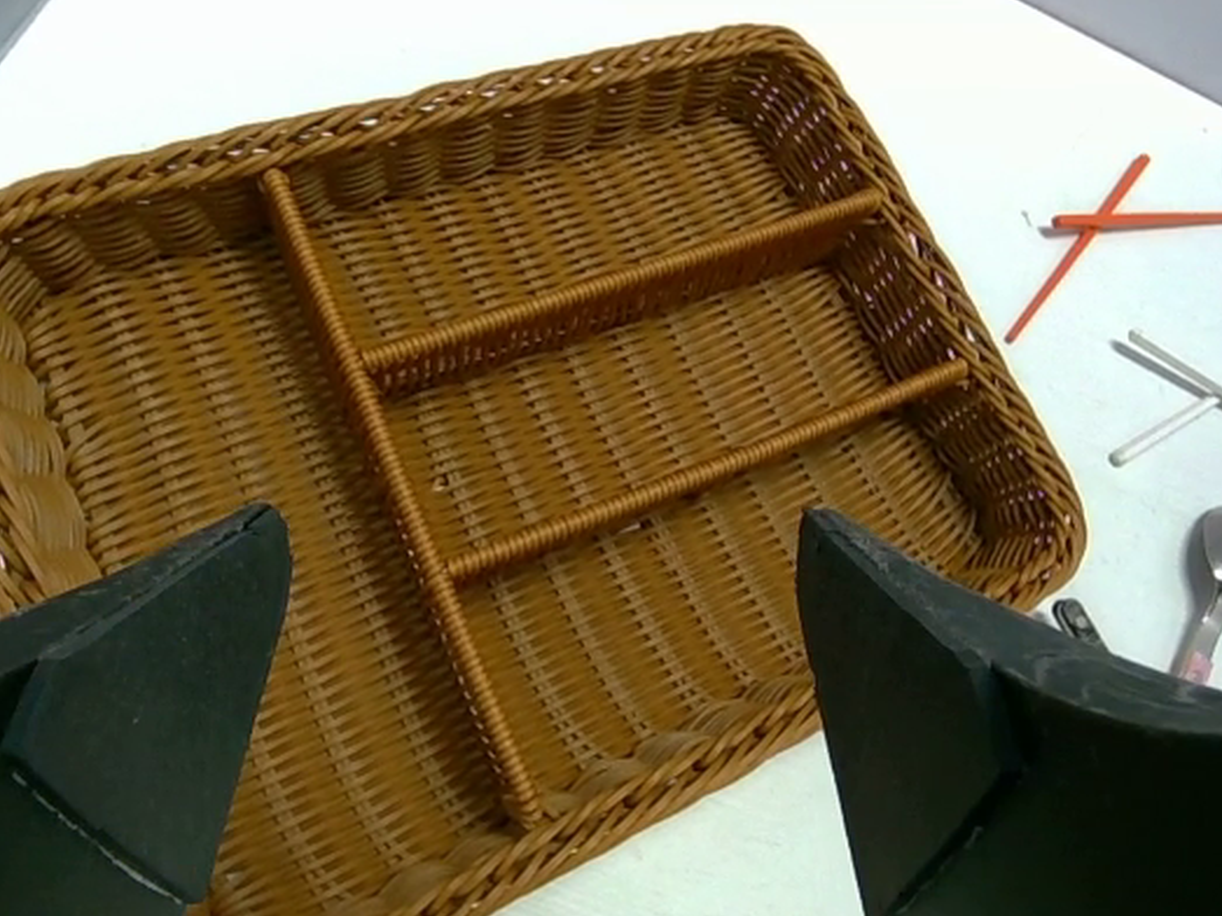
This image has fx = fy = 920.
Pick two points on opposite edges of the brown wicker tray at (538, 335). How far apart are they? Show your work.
Actual size ≈ 29.2 cm
Opposite edges: (314, 115), (667, 811)
Size in pixels = √((667 − 314)² + (811 − 115)²) = 780 px
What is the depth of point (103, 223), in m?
0.347
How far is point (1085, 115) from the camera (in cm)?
57.1
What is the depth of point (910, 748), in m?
0.098
